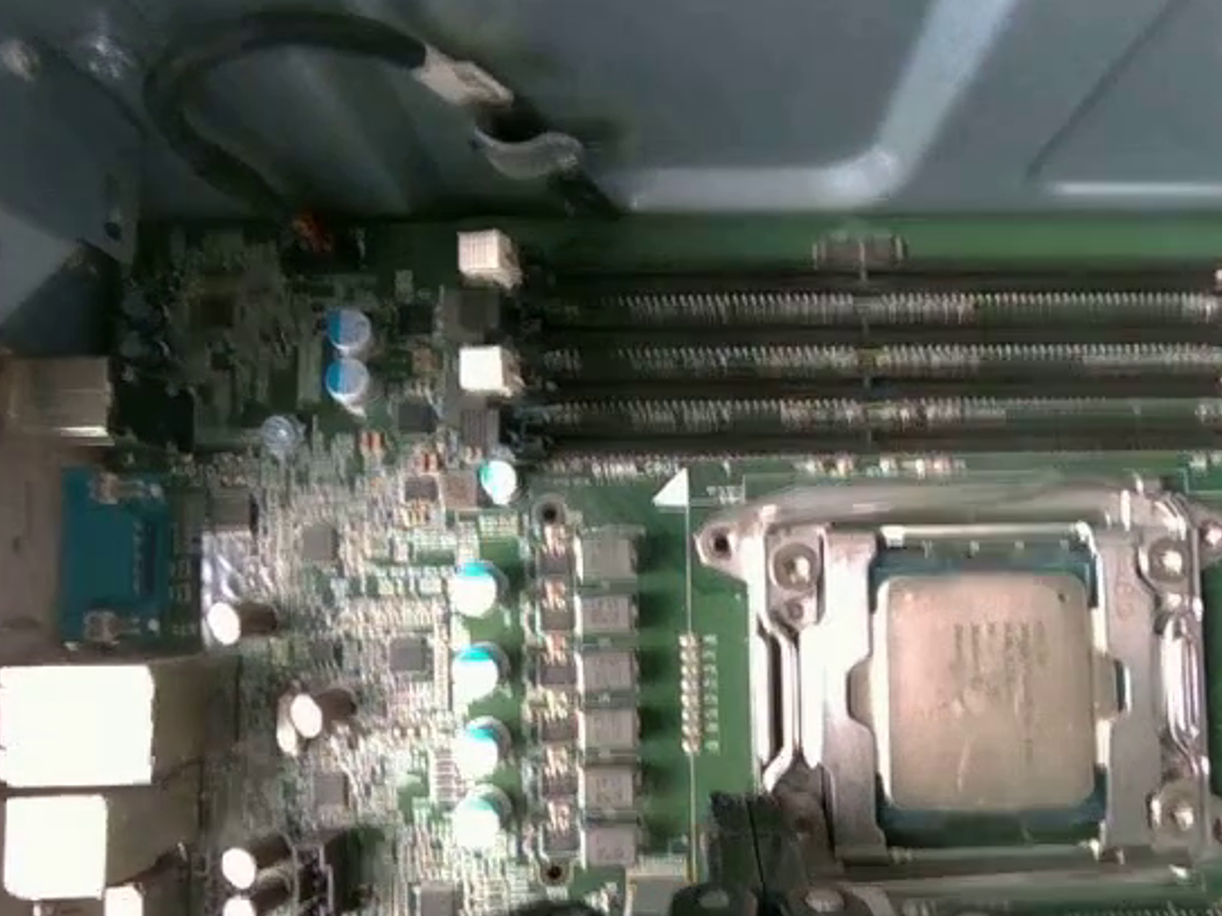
Give your best guess for how wide the cpu is. In cm, please. Format: JSON
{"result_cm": 4.1}
Work out how far the cpu at column 991, row 683 is from the green board at column 397, row 635. In cm, please. Format: JSON
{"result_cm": 11.1}
